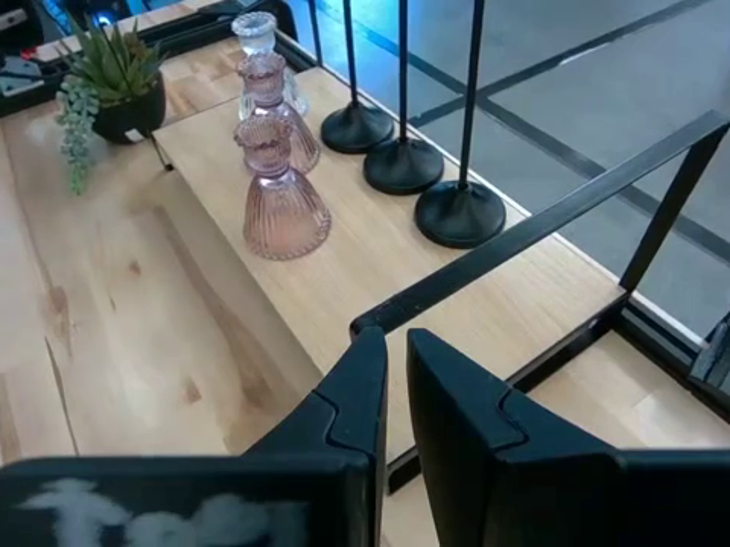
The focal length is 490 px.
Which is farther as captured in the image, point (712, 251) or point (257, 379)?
point (712, 251)

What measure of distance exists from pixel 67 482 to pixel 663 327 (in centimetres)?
37.5

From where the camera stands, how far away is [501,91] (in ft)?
6.946

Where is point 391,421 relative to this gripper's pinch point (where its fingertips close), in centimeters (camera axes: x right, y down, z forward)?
(0.6, 6.5, 17.1)

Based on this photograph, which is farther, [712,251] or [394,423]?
[712,251]

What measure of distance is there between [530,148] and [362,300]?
1.701 m

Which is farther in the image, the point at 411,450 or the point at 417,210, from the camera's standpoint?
the point at 417,210

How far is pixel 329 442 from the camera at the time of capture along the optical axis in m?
0.061

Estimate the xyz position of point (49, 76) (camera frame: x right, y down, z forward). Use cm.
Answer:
(-41.4, -25.8, 64.1)

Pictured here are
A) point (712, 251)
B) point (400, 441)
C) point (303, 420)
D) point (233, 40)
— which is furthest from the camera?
point (712, 251)

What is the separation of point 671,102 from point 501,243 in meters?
2.230

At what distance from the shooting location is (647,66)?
2.157 meters

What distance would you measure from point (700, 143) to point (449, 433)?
218 millimetres

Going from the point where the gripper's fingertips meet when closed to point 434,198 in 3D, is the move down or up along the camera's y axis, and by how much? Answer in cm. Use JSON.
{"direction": "up", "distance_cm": 7.6}

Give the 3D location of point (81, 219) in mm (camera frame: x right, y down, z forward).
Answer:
(-279, -53, 483)

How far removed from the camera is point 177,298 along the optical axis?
409mm

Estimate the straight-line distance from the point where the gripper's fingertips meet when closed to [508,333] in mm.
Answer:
222

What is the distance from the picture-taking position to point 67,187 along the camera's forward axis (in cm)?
52.0

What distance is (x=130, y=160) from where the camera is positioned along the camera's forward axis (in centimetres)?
54.2

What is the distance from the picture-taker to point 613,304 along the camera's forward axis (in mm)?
327

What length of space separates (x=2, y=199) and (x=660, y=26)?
281.4 cm

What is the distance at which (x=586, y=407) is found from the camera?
321 mm

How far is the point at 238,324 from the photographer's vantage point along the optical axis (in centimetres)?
38.7

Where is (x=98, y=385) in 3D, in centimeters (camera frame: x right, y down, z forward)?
(-19.6, 8.2, 36.0)

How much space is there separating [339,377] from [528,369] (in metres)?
0.253

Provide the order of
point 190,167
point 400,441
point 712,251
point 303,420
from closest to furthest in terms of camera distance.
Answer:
point 303,420 → point 400,441 → point 190,167 → point 712,251

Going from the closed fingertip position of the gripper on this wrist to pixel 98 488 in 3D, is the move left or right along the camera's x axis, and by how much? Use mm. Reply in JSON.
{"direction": "left", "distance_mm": 27}
